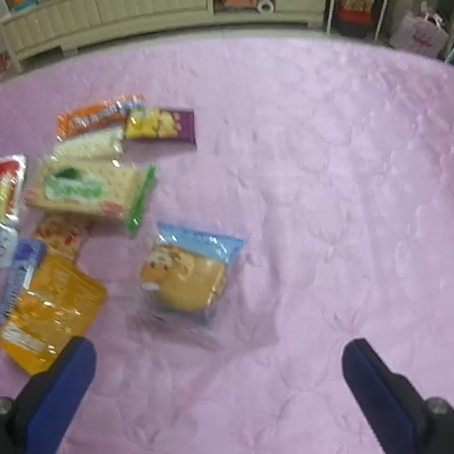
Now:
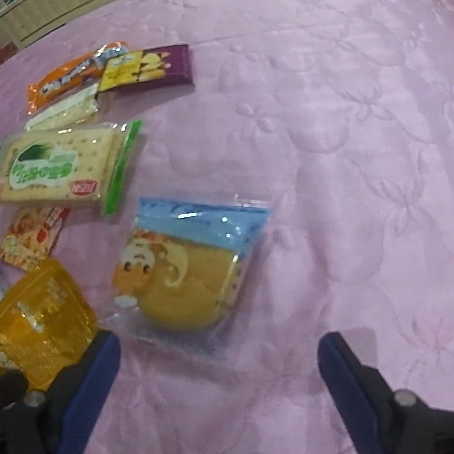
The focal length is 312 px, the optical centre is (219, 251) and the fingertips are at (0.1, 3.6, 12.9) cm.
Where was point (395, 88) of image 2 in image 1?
[339, 163]
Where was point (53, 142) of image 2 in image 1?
[86, 169]
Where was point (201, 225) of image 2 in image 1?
[202, 244]
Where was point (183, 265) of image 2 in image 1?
[190, 267]
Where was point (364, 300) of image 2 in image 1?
[303, 299]
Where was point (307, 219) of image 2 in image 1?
[268, 247]
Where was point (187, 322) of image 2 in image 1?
[189, 305]
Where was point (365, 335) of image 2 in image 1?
[302, 320]
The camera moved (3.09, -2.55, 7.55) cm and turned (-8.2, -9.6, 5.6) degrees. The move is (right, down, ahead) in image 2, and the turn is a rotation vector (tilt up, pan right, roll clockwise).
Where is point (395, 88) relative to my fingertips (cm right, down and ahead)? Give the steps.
In image 1: (339, 163)
Lens distortion: too large to triangulate
Depth ≈ 16.1 cm
Right of the camera ≈ 11.7 cm
Down from the camera ≈ -10.8 cm
Offset = (right, down, depth) − fingertips = (11.7, -10.8, 16.1) − (0.1, 3.6, 12.9) = (11.6, -14.4, 3.2) cm
Between the fingers? no
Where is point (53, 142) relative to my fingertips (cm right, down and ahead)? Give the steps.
In image 1: (86, 169)
Lens distortion: too large to triangulate
Depth ≈ 18.1 cm
Right of the camera ≈ -11.3 cm
Down from the camera ≈ -7.4 cm
Offset = (right, down, depth) − fingertips = (-11.3, -7.4, 18.1) − (0.1, 3.6, 12.9) = (-11.4, -11.0, 5.2) cm
Between the fingers? no
